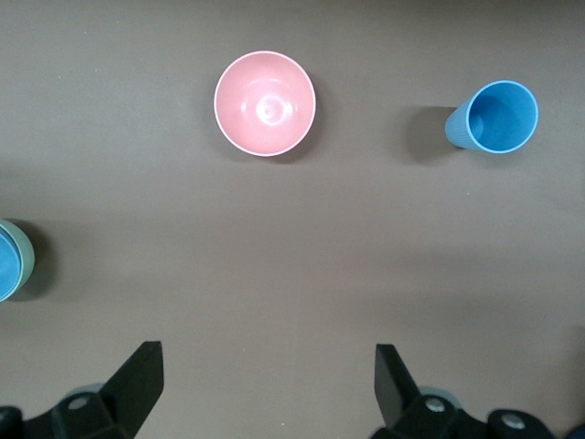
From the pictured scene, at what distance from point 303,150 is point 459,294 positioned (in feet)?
1.071

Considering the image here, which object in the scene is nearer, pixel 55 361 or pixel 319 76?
pixel 319 76

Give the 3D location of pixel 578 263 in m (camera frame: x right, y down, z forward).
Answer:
(0.434, 0.067, 0.539)

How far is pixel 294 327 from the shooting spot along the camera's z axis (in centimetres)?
57.5

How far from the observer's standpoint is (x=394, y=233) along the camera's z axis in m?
0.546

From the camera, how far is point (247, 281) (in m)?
0.568

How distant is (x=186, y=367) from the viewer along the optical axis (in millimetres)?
593

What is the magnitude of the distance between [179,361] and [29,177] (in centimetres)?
37.6

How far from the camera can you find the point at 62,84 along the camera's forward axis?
54.0 cm

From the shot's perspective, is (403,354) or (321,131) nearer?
(321,131)

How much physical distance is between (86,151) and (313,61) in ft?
1.214

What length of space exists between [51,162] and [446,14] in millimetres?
624

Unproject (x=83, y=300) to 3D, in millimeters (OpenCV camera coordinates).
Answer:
(-340, 131, 586)

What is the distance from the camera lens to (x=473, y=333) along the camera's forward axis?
1.841 feet

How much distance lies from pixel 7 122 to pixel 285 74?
1.424 ft

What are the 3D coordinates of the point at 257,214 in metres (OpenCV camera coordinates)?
(-0.054, -0.008, 0.552)

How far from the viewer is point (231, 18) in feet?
1.692

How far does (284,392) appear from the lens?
1.939 ft

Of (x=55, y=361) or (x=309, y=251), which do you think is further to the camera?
(x=55, y=361)

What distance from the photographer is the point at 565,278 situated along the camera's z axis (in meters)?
0.542

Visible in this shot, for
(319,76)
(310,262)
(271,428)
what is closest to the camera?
(319,76)

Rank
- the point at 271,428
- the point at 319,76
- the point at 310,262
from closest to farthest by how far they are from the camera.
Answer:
the point at 319,76, the point at 310,262, the point at 271,428

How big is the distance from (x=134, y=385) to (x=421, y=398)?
9.5 centimetres
